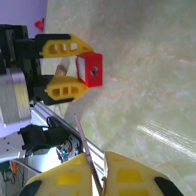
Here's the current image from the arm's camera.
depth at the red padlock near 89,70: 181 mm
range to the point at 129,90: 349 mm
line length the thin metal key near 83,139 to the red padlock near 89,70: 106 mm
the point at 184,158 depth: 275 mm
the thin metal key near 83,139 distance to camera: 90 mm
